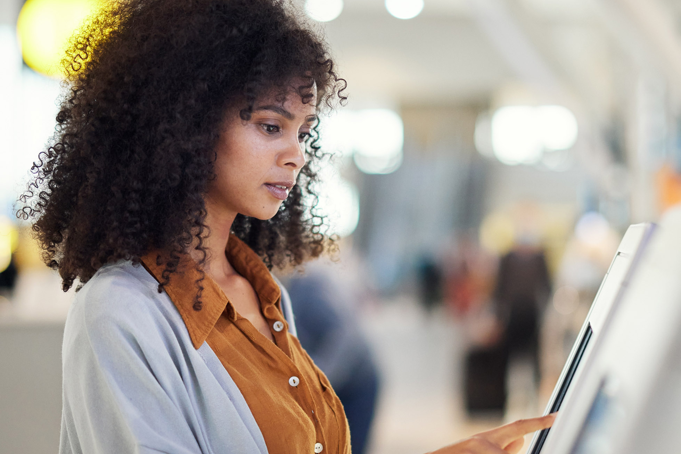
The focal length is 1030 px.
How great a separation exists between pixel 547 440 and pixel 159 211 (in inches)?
26.3

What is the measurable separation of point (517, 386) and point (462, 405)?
96cm

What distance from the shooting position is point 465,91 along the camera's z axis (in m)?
18.1

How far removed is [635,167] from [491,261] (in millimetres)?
2678

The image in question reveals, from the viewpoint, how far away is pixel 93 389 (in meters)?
1.16

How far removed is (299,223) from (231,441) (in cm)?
67

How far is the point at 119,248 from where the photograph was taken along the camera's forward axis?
1.33 meters

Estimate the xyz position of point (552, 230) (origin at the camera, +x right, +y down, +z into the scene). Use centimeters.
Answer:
(386, 6, 1847)

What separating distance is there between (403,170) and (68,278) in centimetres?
1771

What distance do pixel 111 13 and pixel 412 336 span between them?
33.5 feet

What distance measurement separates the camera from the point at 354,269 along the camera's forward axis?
1228 centimetres

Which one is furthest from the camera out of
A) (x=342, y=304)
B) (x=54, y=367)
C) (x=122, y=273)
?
(x=54, y=367)

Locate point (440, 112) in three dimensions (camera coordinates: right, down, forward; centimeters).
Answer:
(185, -212, 1896)

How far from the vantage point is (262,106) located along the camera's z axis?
1.41 meters

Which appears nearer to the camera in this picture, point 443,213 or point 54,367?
point 54,367

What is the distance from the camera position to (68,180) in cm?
146

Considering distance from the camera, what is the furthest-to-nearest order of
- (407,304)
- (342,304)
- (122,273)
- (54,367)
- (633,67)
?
1. (407,304)
2. (633,67)
3. (54,367)
4. (342,304)
5. (122,273)

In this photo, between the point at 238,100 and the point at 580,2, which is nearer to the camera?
the point at 238,100

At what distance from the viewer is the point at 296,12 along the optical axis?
1.57 metres

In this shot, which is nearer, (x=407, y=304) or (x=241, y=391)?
(x=241, y=391)

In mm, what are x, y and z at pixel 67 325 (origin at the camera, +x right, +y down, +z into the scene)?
(-337, 123, 1290)

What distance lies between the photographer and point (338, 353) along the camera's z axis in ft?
13.4

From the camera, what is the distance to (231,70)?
141 centimetres
